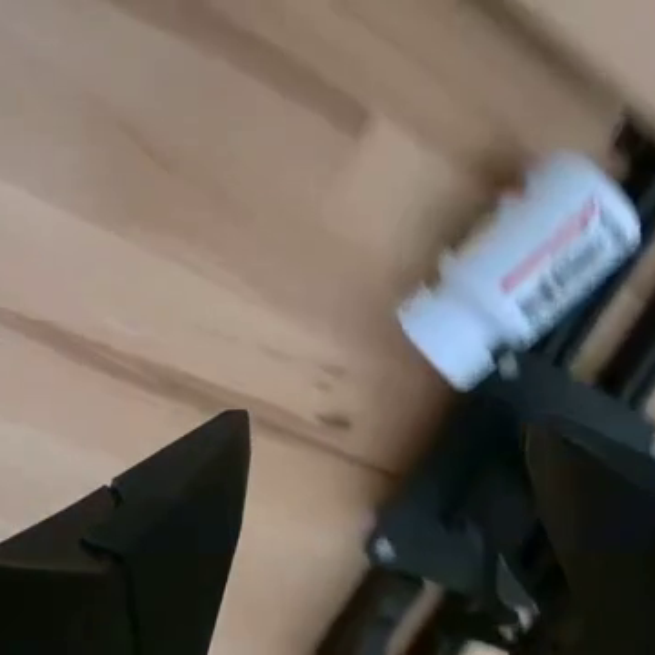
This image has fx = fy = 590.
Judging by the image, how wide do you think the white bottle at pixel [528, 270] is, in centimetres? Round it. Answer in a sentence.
Edge to edge, the white bottle at pixel [528, 270] spans 5 centimetres.
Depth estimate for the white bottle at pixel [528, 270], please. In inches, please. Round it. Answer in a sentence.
The camera sees the white bottle at pixel [528, 270] at a depth of 9 inches.
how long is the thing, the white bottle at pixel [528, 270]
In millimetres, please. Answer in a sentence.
From one end to the other, the white bottle at pixel [528, 270] is roughly 94 millimetres.
